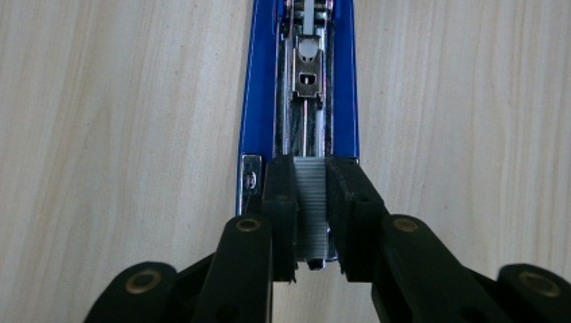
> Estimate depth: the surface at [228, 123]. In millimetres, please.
Estimated at 146 millimetres.
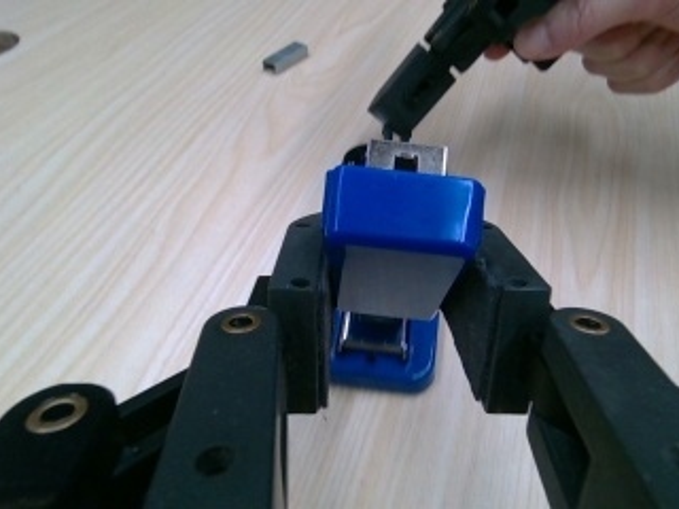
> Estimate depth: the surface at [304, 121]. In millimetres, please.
Estimated at 292 millimetres.
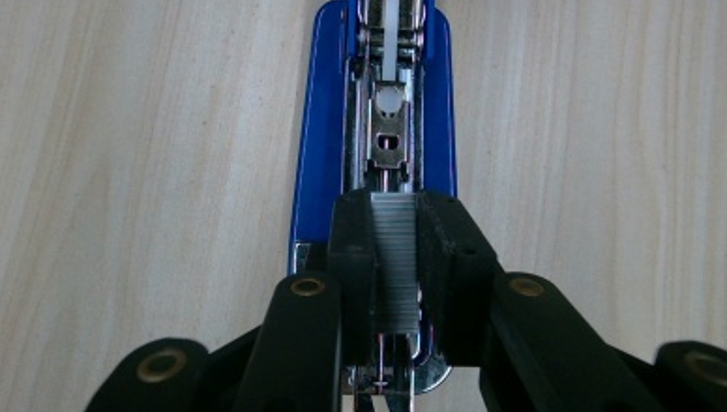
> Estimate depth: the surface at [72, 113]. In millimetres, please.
Estimated at 141 millimetres.
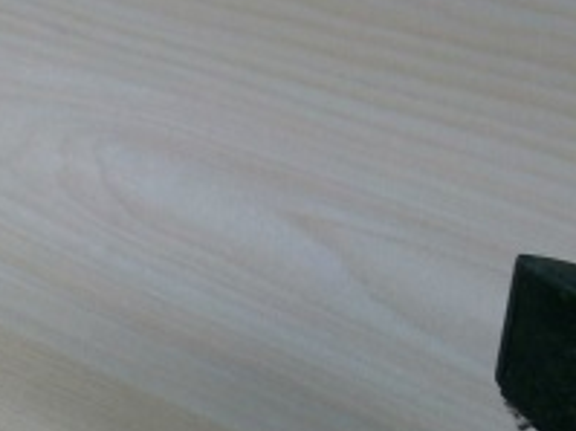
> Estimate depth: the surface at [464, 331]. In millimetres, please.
Estimated at 196 millimetres.
